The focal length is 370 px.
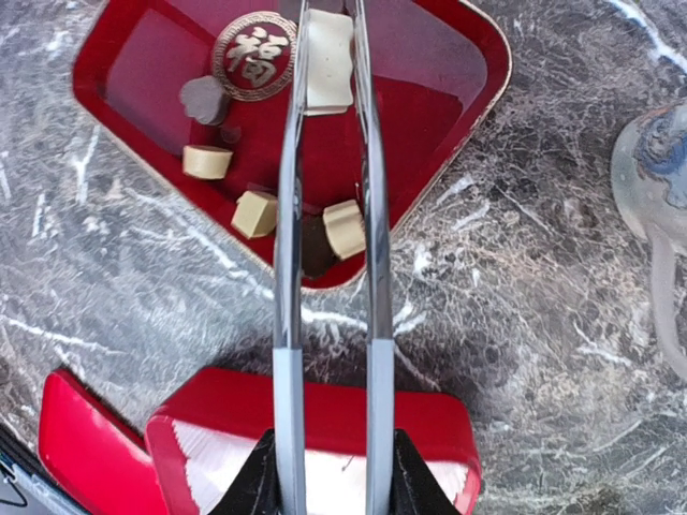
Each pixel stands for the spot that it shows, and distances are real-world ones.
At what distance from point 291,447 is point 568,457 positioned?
0.238m

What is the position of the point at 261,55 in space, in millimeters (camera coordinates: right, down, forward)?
(-40, -112, 180)

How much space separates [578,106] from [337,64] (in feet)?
0.480

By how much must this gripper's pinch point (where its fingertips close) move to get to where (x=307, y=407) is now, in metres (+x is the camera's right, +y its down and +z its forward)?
(-0.014, 0.029, 0.094)

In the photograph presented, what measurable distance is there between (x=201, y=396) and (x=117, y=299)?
0.329 feet

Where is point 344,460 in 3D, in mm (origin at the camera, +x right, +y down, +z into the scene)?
(6, 122, 198)

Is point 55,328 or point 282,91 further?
point 55,328

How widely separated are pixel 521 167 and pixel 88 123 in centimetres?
27.9

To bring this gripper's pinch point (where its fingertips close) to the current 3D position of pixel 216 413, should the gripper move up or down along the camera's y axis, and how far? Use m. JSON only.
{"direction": "down", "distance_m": 0.030}

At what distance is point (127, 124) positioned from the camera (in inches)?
7.78

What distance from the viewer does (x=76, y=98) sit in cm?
18.6

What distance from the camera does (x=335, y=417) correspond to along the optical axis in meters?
0.180

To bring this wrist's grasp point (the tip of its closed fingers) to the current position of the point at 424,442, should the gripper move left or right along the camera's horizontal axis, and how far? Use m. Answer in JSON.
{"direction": "right", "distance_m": 0.044}

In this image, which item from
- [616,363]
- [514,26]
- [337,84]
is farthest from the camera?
[616,363]

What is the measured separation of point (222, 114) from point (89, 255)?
0.485 ft

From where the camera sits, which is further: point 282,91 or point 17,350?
point 17,350

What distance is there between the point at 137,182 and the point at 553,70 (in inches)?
10.06

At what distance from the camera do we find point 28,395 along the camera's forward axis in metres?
0.285

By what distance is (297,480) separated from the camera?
6.3 cm

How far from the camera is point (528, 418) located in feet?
0.637

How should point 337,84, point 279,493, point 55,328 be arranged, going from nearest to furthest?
point 279,493, point 337,84, point 55,328

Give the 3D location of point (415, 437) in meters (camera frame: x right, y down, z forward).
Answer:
(0.041, 0.088, 0.163)

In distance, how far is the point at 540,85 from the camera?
0.159 m

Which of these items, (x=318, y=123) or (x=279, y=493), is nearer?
(x=279, y=493)

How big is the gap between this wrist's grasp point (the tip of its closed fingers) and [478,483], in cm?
10.2

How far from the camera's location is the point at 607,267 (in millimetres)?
170

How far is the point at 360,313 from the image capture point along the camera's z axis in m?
0.200
